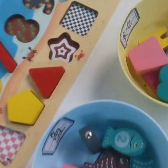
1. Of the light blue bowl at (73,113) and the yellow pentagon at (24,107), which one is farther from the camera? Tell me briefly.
That would be the yellow pentagon.
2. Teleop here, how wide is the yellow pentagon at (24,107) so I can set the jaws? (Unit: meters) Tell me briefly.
I'd put it at 0.035 m.
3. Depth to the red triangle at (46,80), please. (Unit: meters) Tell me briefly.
I'd estimate 0.310 m.
